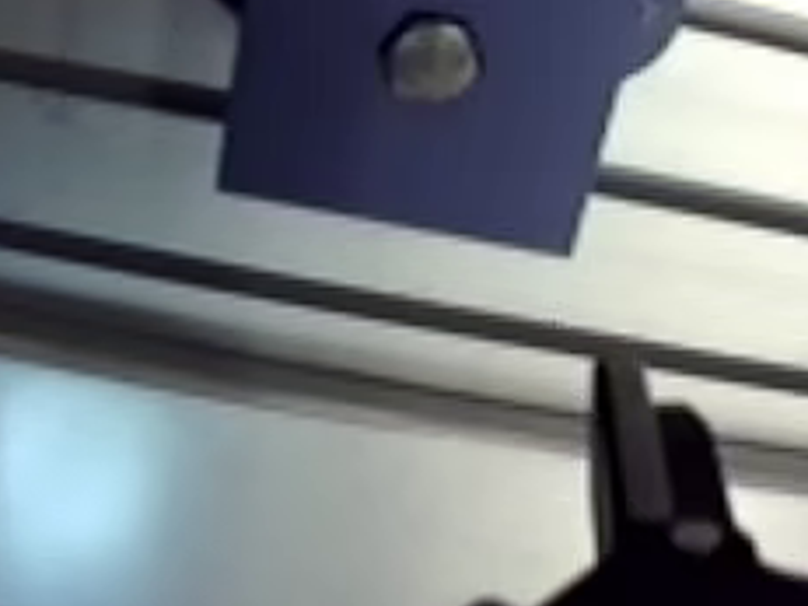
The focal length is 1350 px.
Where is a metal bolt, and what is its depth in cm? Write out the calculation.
Position in the image: (428, 50)
Edges: (386, 57), (477, 57)
Apparent size = 477 - 386 = 91 px
True size ~ 1.7 cm
Depth = focal length * true size / apparent size = 1350 * 1.7 / 91 = 25.2 cm
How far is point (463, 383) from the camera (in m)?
0.378
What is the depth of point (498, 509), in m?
0.385
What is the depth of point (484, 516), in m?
0.387
